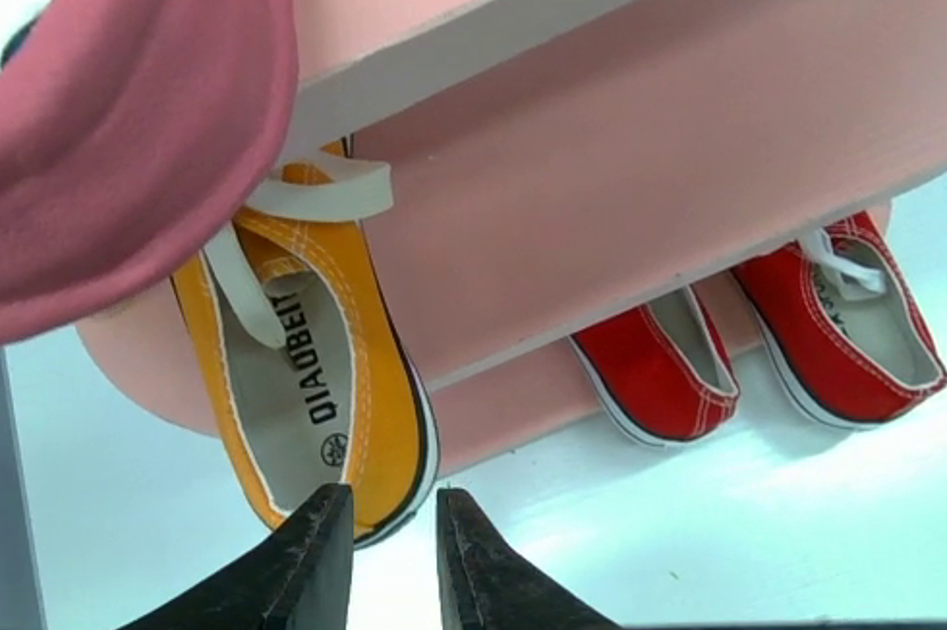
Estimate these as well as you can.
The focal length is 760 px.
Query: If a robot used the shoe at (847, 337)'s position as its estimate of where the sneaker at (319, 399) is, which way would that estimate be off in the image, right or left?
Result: Right.
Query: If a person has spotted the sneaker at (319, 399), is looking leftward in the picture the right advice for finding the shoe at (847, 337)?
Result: No.
